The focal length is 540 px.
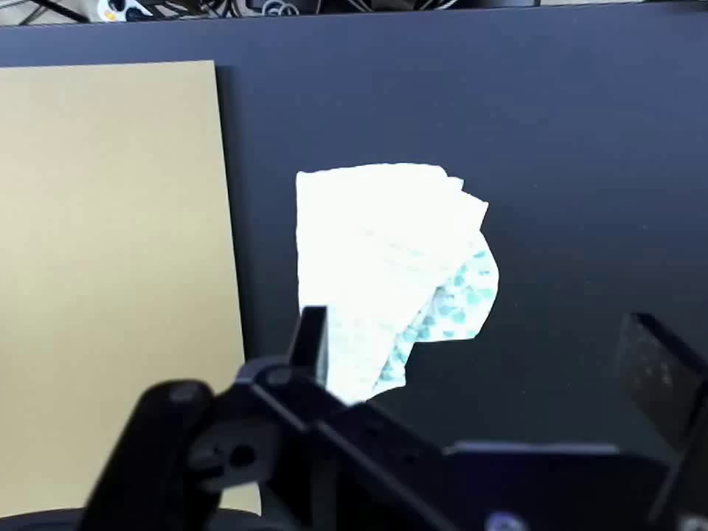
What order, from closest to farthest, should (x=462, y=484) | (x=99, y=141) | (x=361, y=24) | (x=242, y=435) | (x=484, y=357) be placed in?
(x=462, y=484), (x=242, y=435), (x=361, y=24), (x=99, y=141), (x=484, y=357)

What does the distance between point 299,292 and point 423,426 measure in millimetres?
194

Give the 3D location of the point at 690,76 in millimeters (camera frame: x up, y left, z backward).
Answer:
(160, -285, -449)

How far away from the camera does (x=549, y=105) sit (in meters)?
0.461

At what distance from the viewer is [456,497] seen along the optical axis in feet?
0.240

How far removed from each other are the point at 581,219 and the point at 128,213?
412mm

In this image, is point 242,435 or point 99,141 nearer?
point 242,435

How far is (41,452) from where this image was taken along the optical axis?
0.577m

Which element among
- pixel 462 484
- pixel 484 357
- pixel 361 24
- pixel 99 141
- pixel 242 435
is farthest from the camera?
pixel 484 357

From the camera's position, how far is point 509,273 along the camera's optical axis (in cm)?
50.6

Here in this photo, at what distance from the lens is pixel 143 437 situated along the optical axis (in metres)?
0.095

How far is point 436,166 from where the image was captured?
18.86 inches

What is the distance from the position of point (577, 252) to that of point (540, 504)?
1.497ft

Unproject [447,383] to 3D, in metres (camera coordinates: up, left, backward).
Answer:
(-0.119, -0.094, -0.542)

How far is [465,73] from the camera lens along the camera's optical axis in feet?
1.494

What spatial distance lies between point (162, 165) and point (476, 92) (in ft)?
0.922

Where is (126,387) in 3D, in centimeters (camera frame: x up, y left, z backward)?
(-12.3, 22.8, -55.3)

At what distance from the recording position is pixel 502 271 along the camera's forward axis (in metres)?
0.506

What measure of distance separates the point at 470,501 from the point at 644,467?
1.54 inches

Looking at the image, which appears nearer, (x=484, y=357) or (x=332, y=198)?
(x=332, y=198)

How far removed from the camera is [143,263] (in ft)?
1.684

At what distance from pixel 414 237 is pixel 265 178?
5.63 inches

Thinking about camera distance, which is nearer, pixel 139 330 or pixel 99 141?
pixel 99 141
